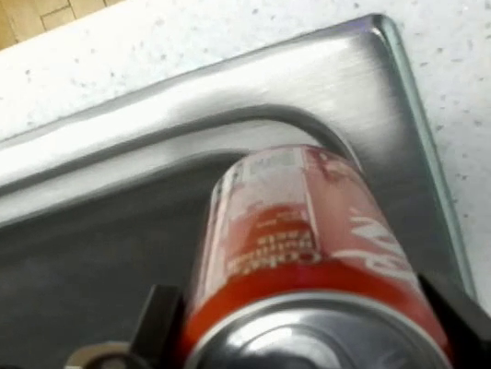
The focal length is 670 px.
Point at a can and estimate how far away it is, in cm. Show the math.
Position in the image: (312, 347)
Endpoints: (188, 303), (427, 303)
Span in pixels = 427 - 188 = 239 px
True span ~ 4.9 cm
Distance from the camera = focal length * true span / span in pixels = 670 * 4.9 / 239 = 13.7 cm
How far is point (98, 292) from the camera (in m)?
0.491
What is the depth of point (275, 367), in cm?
13.4
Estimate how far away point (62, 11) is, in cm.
115.4
